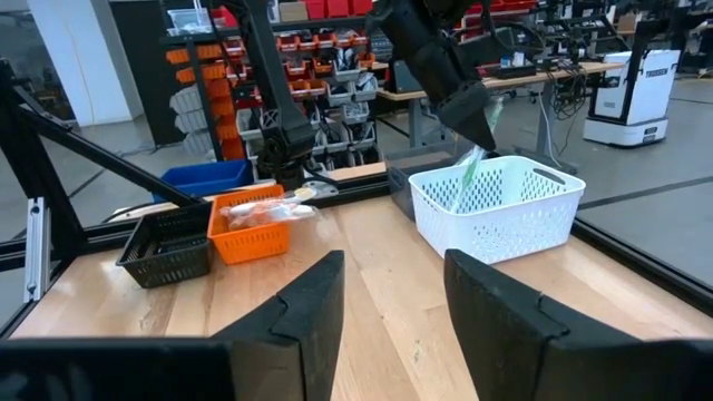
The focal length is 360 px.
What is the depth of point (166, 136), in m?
3.657
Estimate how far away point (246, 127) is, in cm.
221.1
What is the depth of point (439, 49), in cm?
40.0
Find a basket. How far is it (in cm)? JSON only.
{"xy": [504, 212], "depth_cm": 41.1}
